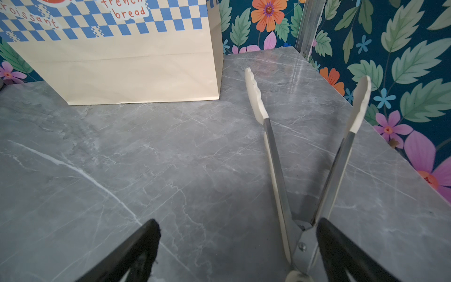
Robot, how far up or down in your own frame do you need to shift to line up with the paper bag at 110,51 in centimeters? Roughly is fine. Return JSON. Use signs: + is up.
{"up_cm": 9}
Based on this wrist cam shot, is the paper bag at 110,51 left of where the TCP is now? Return JSON.
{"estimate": true}
How far must I push the gripper forward so the fingertips line up with the paper bag at 110,51 in centimeters? Roughly is fine. Return JSON.
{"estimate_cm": 19}
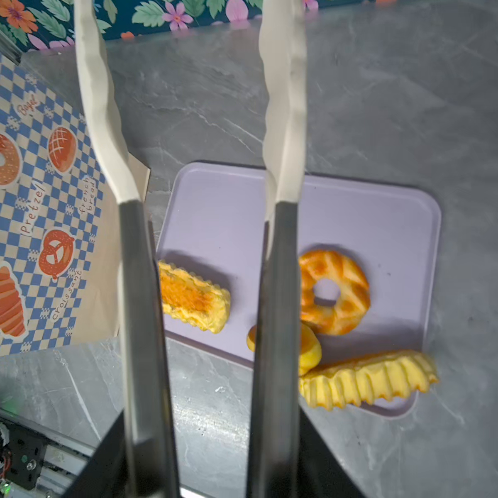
Based on this wrist cam shot, is the lilac tray at 379,223 left of where the TCP is now? Return JSON.
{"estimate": false}
How far must I push the gripper forward so the fingertips line up with the lilac tray at 379,223 in centimeters? Roughly is fine. Return JSON.
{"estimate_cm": 28}
